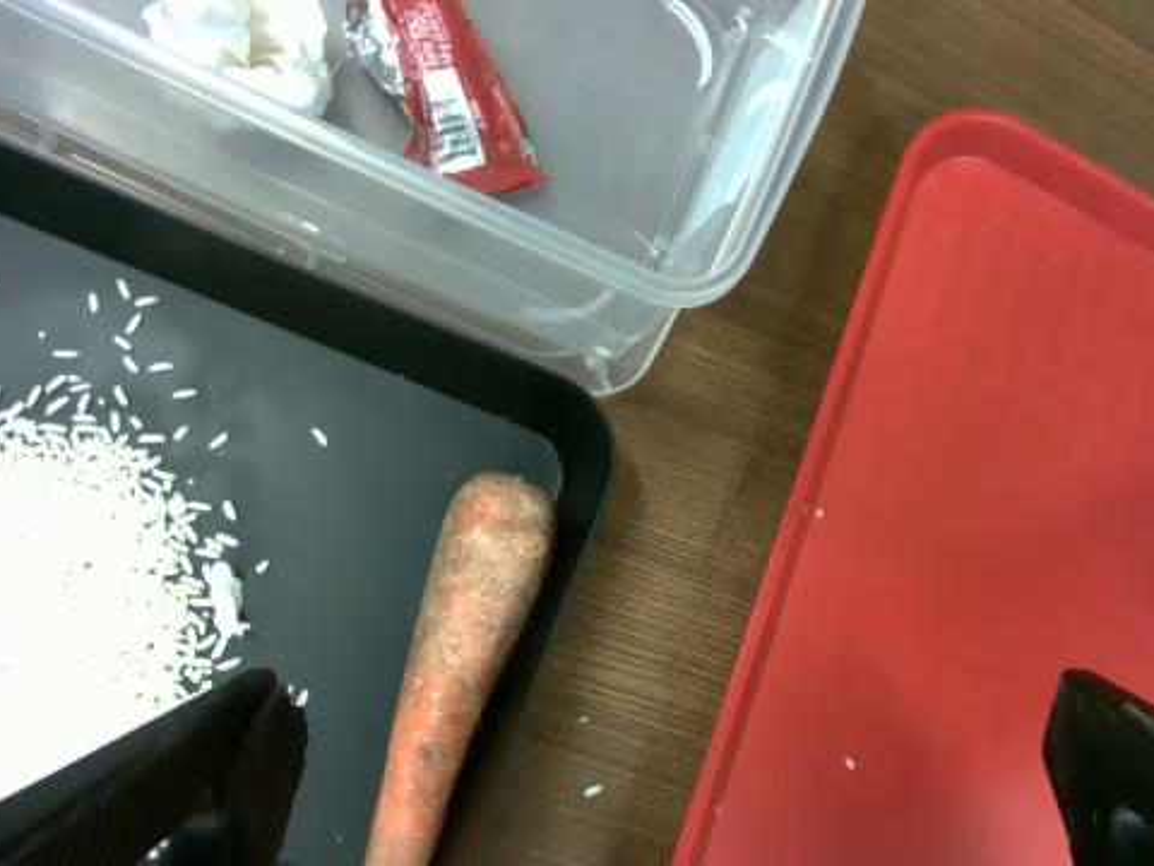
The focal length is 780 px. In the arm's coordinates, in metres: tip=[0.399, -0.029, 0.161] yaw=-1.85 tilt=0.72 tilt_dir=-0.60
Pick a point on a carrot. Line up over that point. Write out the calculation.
Carrot: at (460, 636)
Going straight down, the gripper lands at: (531, 647)
Offset right in the image ≈ -0.022 m
Offset up in the image ≈ 0.003 m
Image right, in the arm's axes = (cos(yaw), sin(yaw)) = (cos(-1.85), sin(-1.85)) = (-0.276, -0.961)
Image up, in the arm's axes = (-sin(yaw), cos(yaw)) = (0.961, -0.276)
Move = offset right * image right + offset up * image up = -0.022 * (-0.276, -0.961) + 0.003 * (0.961, -0.276) = (0.009, 0.020) m
Goal = tip + move = (0.399, -0.029) + (0.009, 0.020) = (0.408, -0.009) m
Distance to move = sqrt(0.009^2 + 0.020^2) = 0.022 m
Already lined up (within 0.02 m)? 0.022 >= 0.02, so no
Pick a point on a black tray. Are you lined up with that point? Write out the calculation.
Black tray: at (388, 410)
Going straight down, the gripper lands at: (531, 647)
Offset right in the image ≈ -0.050 m
Offset up in the image ≈ 0.075 m
Image right, in the arm's axes = (cos(yaw), sin(yaw)) = (cos(-1.85), sin(-1.85)) = (-0.276, -0.961)
Image up, in the arm's axes = (-sin(yaw), cos(yaw)) = (0.961, -0.276)
Move = offset right * image right + offset up * image up = -0.050 * (-0.276, -0.961) + 0.075 * (0.961, -0.276) = (0.086, 0.027) m
Goal = tip + move = (0.399, -0.029) + (0.086, 0.027) = (0.485, -0.002) m
Distance to move = sqrt(0.086^2 + 0.027^2) = 0.090 m
Lined up (within 0.02 m)? 0.090 >= 0.02, so no
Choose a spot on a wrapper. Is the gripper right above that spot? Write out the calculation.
Wrapper: at (445, 85)
Going straight down, the gripper lands at: (531, 647)
Offset right in the image ≈ -0.040 m
Offset up in the image ≈ 0.187 m
Image right, in the arm's axes = (cos(yaw), sin(yaw)) = (cos(-1.85), sin(-1.85)) = (-0.276, -0.961)
Image up, in the arm's axes = (-sin(yaw), cos(yaw)) = (0.961, -0.276)
Move = offset right * image right + offset up * image up = -0.040 * (-0.276, -0.961) + 0.187 * (0.961, -0.276) = (0.191, -0.013) m
Goal = tip + move = (0.399, -0.029) + (0.191, -0.013) = (0.590, -0.042) m
Distance to move = sqrt(0.191^2 + (-0.013)^2) = 0.191 m
Lined up (within 0.02 m)? 0.191 >= 0.02, so no
